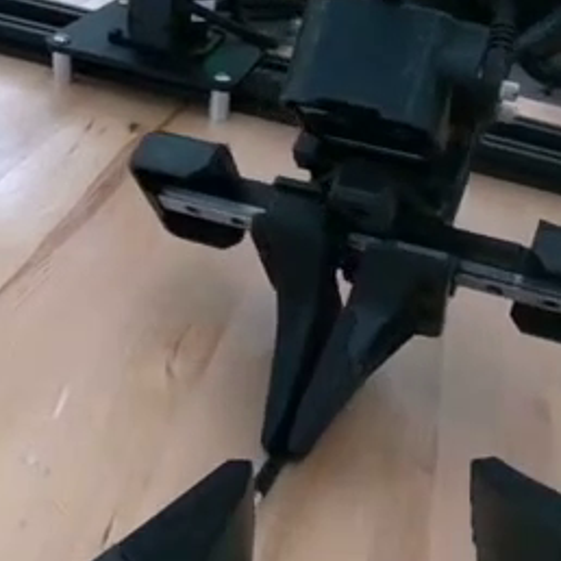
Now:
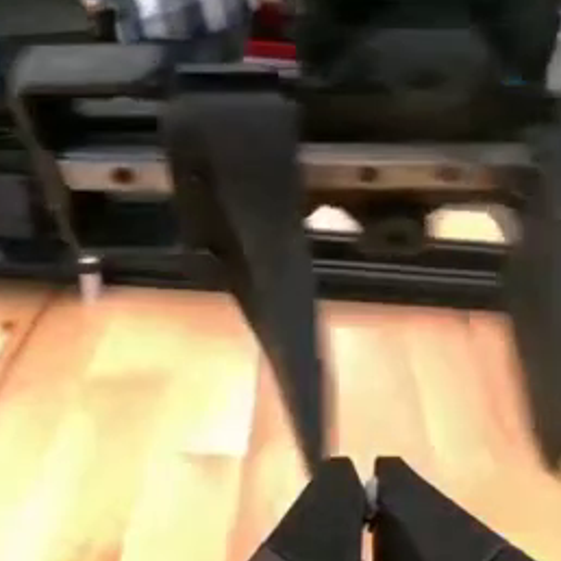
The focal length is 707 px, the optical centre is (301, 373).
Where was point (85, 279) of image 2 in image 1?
[215, 95]
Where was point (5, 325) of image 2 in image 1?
[132, 125]
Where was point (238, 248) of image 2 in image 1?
moved
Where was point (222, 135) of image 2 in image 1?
moved
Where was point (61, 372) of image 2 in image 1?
hidden
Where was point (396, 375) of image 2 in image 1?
hidden
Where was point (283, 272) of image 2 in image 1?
moved
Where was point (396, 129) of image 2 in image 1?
moved
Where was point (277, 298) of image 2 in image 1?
moved
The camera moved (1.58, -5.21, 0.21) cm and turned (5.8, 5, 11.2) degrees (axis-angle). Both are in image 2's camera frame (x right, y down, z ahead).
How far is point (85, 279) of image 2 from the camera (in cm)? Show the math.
Match in image 1: (215, 95)
Lens distortion: small
Without the rotation = (215, 95) rotated by (-5.8, -5, -11.2) degrees = (111, 198)
Shift in y = 198 - 279 = -81 px
Pixels from centre = 198 - 373 = -175 px
Depth = (focal length × move down - pixels from centre × move ahead) / shift = (707 × (-5.21) - (-175) × 0.21) / (-81) = (-3683.47 - (-36.75)) / (-81) = -3646.72 / (-81) = 45.0 cm
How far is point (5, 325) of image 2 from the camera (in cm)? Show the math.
Match in image 1: (132, 125)
Lens distortion: small
Without the rotation = (132, 125) rotated by (-5.8, -5, -11.2) degrees = (33, 240)
Shift in y = 240 - 325 = -85 px
Pixels from centre = 240 - 373 = -133 px
Depth = (focal length × move down - pixels from centre × move ahead) / shift = (707 × (-5.21) - (-133) × 0.21) / (-85) = (-3683.47 - (-27.93)) / (-85) = -3655.54 / (-85) = 43.0 cm
